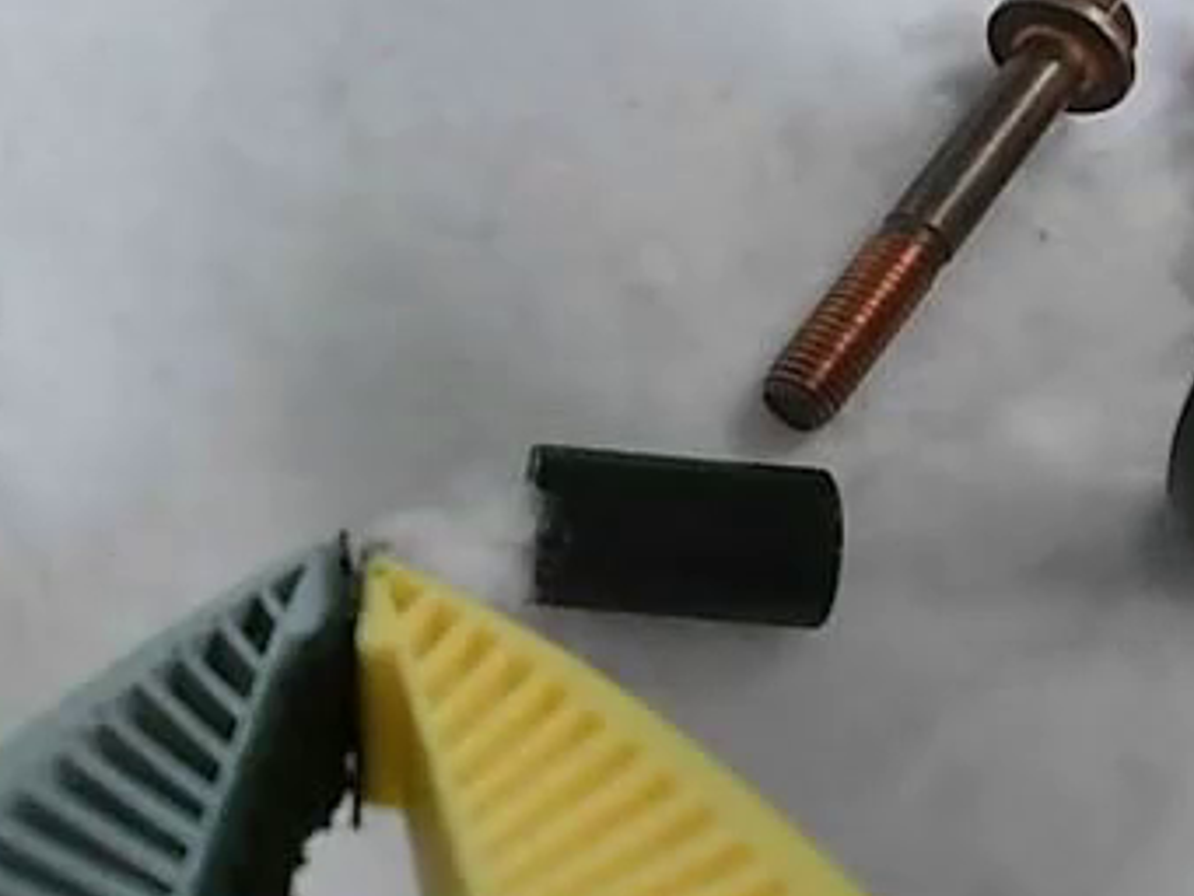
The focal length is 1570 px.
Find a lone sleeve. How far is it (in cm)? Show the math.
Position in the image: (691, 537)
Opposite edges: (536, 525), (843, 550)
Apparent span = sqrt((843 - 536)^2 + (550 - 525)^2) = 308 px
True span ≈ 3.3 cm
Distance = focal length * true span / apparent span = 1570 * 3.3 / 308 = 16.8 cm
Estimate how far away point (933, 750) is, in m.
0.172
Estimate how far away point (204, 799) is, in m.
0.094
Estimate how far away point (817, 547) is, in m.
0.169
